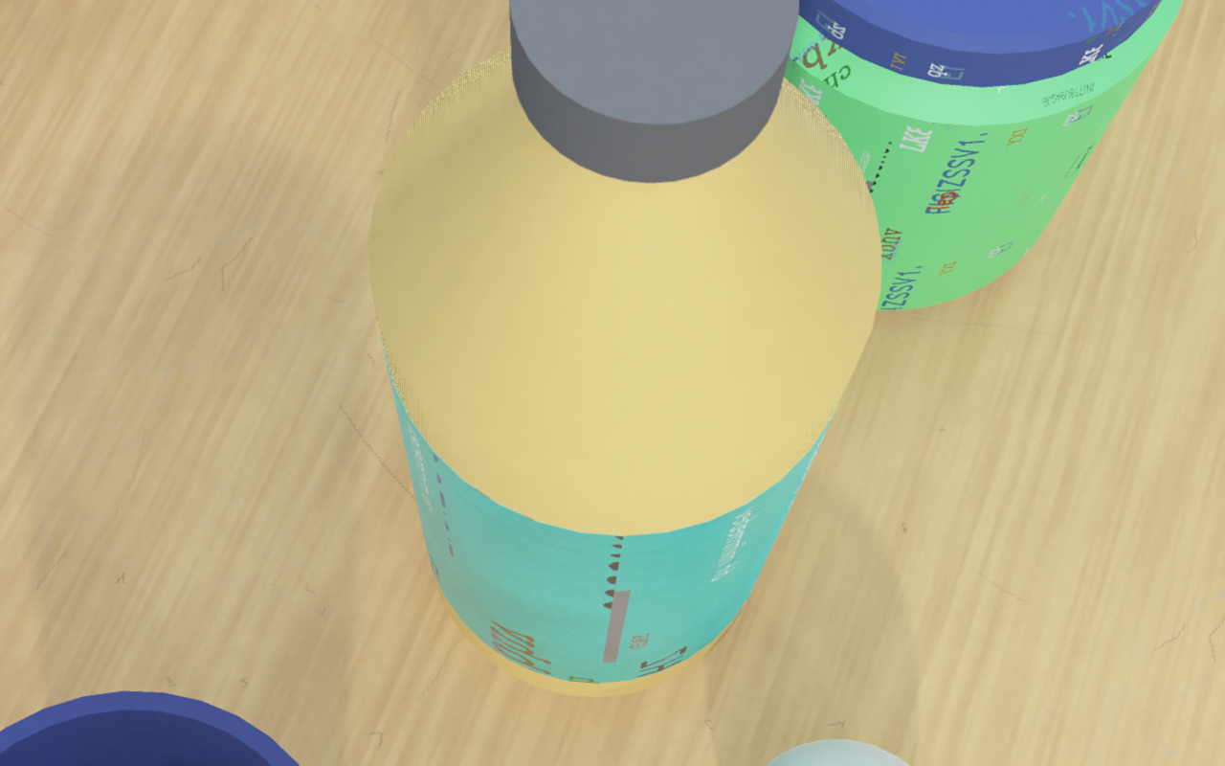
Could you check which is nearer to the camera, the bottle at (617, 326) or point (90, 687)?
Closer: the bottle at (617, 326)
If I'm looking through this camera, how far away is point (1006, 10) in cm?
The camera is 29.6 cm from point (1006, 10).
Estimate the camera's range to point (785, 47). [cm]
Somewhere near 18.3 cm.
closest to cam between point (733, 497) and point (198, 732)?
Closer: point (733, 497)
